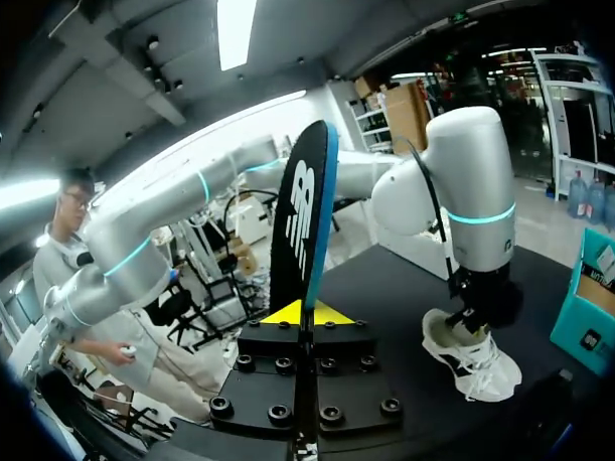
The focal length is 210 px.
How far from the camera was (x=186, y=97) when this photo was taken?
3215 mm

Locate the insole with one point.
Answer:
[302, 219]

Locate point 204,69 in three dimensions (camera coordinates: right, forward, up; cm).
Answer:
(-180.4, 261.7, 279.1)

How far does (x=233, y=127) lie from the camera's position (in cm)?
402.3

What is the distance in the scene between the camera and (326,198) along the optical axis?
10.0 cm

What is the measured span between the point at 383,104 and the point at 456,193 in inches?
158.42

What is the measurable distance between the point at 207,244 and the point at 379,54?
4510 millimetres

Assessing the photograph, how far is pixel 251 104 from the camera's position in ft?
13.074

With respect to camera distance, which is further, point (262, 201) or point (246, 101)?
point (246, 101)

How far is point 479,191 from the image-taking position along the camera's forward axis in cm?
16.0

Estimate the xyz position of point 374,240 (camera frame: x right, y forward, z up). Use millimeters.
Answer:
(653, 1995, -95)

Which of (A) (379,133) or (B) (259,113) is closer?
(B) (259,113)

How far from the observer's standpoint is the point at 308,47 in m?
3.238

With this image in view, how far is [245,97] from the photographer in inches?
153.51

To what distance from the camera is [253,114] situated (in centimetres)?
405.1

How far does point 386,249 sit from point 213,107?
4680 millimetres

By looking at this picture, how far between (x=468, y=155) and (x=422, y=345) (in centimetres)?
45.6

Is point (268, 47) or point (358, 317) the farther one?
point (268, 47)

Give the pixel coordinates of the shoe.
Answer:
(473, 361)
